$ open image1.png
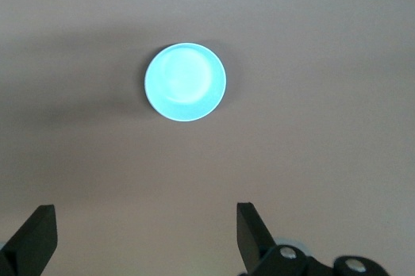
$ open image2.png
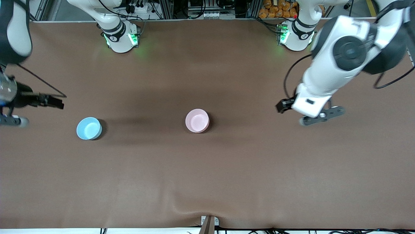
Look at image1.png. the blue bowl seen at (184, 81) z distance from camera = 50.2 cm
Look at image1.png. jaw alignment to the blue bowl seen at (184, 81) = 4.2 cm to the right / 4.5 cm up
